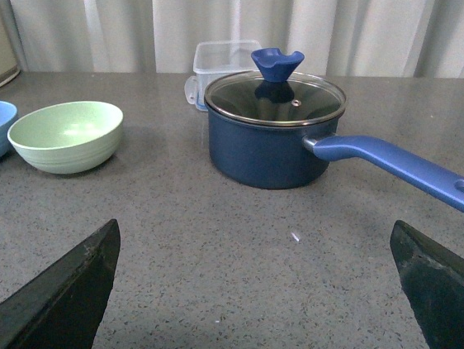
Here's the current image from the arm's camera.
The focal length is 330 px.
Prompt: how much further forward from fingertips to the long blue handle seen at x=459, y=192
(A) 55 millimeters
(B) 111 millimeters
Response: B

Prompt: Does the end effector need a leftward or rightward shift to align with the long blue handle seen at x=459, y=192?
(A) left
(B) right
Response: B

